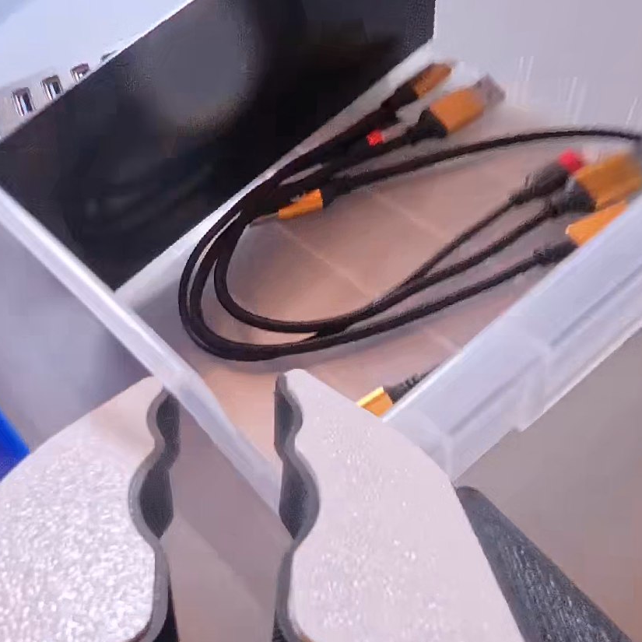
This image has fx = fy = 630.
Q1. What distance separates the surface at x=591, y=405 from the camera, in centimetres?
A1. 20.2 centimetres

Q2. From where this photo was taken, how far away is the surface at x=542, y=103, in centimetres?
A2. 27.8 centimetres

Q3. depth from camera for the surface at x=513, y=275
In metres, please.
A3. 0.229 metres

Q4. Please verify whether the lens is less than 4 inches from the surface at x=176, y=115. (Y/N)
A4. N

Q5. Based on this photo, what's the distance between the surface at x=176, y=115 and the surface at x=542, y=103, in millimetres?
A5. 145 millimetres

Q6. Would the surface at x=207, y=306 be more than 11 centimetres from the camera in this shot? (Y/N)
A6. Y

